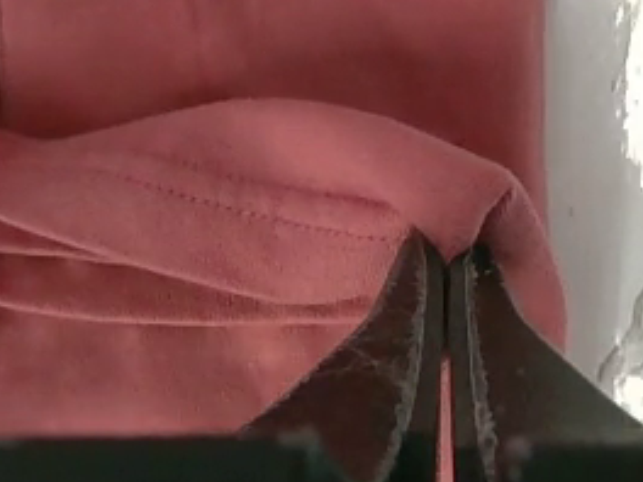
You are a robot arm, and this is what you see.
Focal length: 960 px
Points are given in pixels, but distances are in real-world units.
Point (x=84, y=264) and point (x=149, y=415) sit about 31 millimetres from each other.
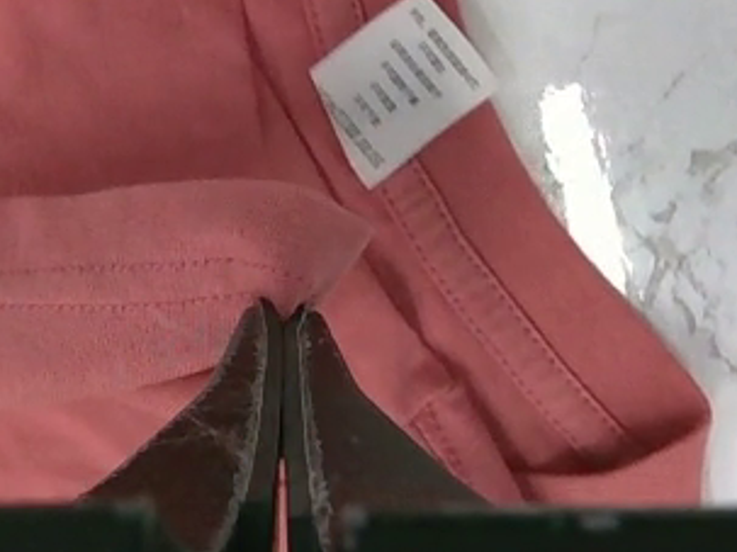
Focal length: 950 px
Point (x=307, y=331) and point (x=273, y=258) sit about 37 millimetres from each other.
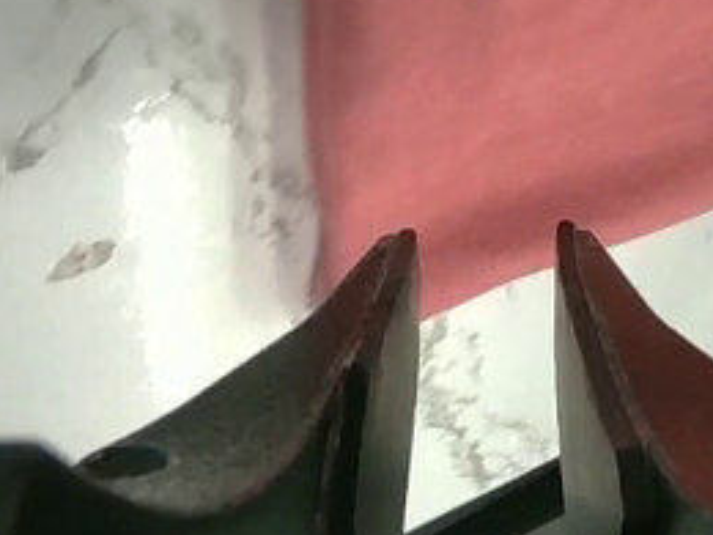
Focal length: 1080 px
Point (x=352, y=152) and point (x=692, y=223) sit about 127 millimetres from each other.
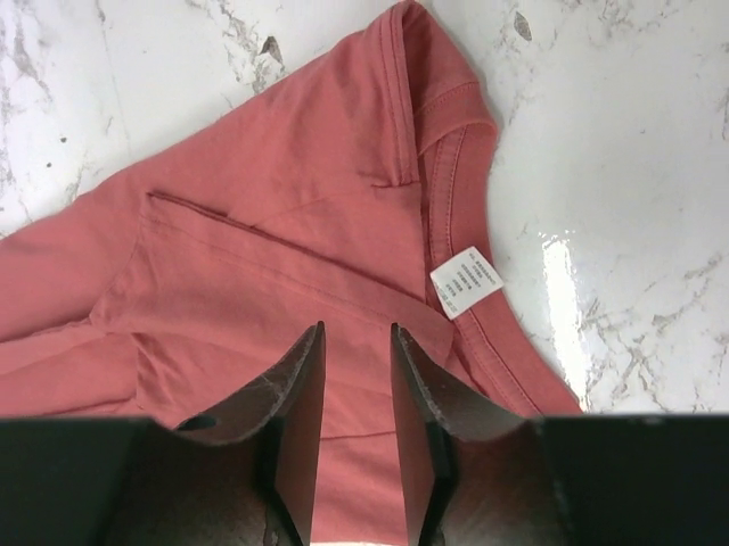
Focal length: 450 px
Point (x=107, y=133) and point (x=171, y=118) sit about 51 millimetres from each other.
